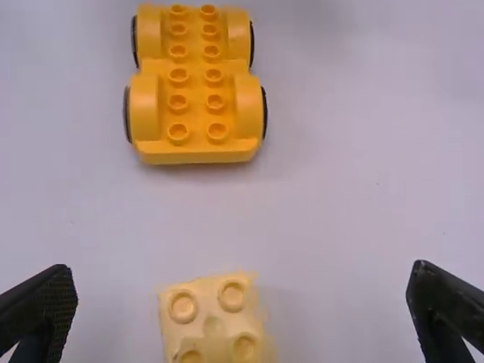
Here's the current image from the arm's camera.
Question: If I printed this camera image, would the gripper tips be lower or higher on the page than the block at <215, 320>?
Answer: higher

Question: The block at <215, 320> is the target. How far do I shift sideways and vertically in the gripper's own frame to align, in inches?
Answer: left by 0.3 / down by 0.9

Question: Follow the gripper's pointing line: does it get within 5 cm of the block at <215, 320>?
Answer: yes

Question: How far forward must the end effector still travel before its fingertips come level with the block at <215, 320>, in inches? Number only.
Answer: 0.2

